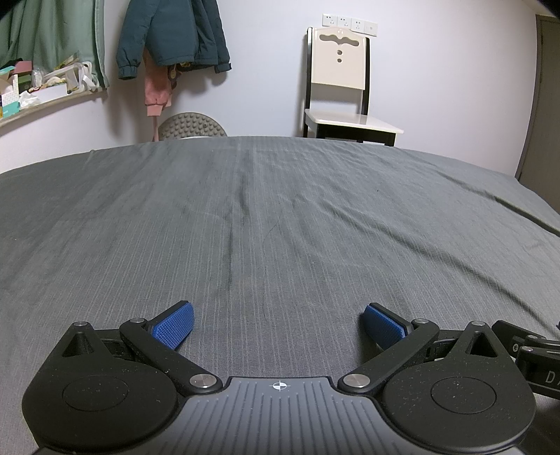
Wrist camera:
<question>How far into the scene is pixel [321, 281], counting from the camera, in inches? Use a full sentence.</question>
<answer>The range from the camera to pixel [321, 281] is 6.7 inches.</answer>
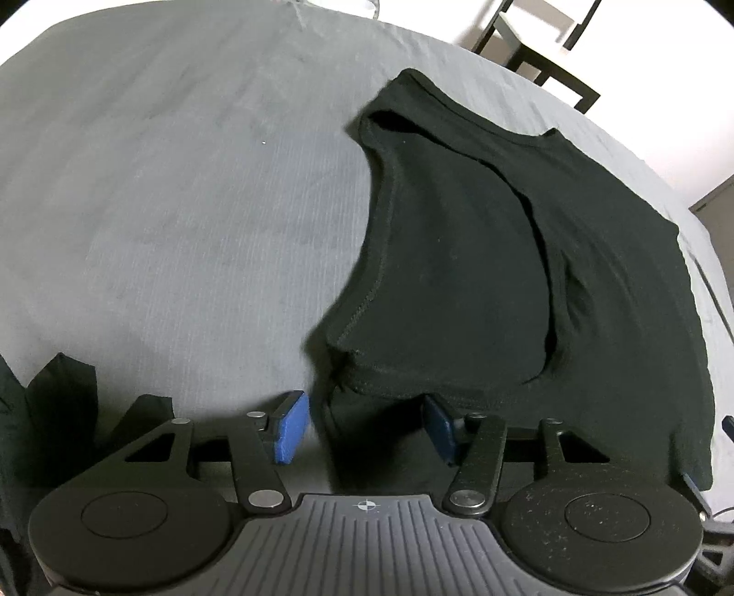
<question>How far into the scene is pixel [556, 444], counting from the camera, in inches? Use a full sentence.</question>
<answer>The range from the camera to pixel [556, 444] is 3.1 inches.</answer>
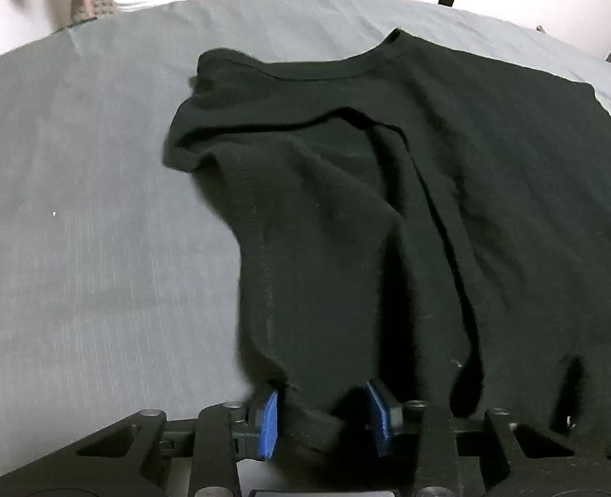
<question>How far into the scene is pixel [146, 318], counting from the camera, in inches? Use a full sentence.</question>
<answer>The range from the camera to pixel [146, 318] is 5.9 inches.</answer>
